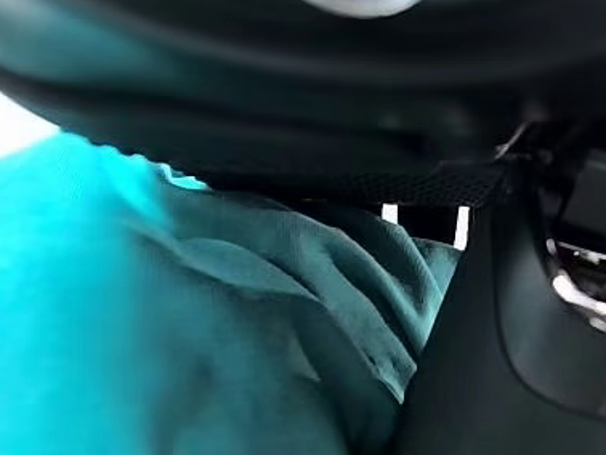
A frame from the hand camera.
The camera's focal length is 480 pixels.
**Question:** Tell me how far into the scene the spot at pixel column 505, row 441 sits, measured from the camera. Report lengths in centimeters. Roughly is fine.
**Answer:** 6 cm.

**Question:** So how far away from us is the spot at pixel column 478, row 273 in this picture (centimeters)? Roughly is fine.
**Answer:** 6 cm.

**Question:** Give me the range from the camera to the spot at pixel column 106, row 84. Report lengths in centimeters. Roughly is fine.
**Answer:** 6 cm.

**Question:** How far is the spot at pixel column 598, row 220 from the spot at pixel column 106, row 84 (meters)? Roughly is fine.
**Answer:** 0.06 m.

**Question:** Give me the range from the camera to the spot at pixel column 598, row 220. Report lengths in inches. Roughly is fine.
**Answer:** 2 in.

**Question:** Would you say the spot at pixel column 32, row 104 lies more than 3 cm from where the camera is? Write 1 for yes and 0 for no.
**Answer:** 1

